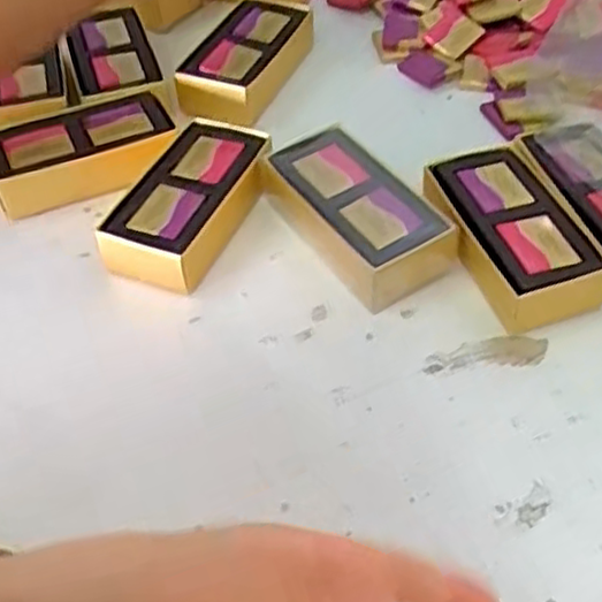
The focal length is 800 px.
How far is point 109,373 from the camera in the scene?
410 mm

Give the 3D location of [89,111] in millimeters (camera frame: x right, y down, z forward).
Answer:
(-134, -120, 516)

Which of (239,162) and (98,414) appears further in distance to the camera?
(239,162)

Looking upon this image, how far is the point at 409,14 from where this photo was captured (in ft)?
2.096

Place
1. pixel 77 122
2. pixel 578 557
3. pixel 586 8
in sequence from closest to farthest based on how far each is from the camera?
pixel 578 557, pixel 77 122, pixel 586 8

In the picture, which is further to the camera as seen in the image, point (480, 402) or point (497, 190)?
point (497, 190)

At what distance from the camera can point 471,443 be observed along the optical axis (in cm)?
37.6

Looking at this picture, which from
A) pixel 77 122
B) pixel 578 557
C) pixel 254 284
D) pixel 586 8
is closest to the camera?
pixel 578 557

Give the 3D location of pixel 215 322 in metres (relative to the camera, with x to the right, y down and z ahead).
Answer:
(-0.046, 0.012, 0.435)

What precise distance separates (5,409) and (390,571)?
0.753 ft

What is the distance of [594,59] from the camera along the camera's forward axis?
1.919 ft

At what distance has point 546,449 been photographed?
1.221ft

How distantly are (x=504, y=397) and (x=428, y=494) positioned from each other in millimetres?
68

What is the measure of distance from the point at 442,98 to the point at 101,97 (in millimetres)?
233

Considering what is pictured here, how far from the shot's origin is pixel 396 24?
634 mm

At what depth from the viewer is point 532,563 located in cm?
33.4

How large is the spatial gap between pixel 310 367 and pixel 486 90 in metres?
0.275

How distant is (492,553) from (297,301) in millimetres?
169

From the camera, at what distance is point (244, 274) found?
0.458m

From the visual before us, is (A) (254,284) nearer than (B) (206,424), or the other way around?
(B) (206,424)

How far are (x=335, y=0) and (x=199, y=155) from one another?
0.258 m

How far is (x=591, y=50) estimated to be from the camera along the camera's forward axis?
59.1cm

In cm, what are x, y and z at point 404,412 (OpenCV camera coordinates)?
(5.1, 5.4, 38.9)
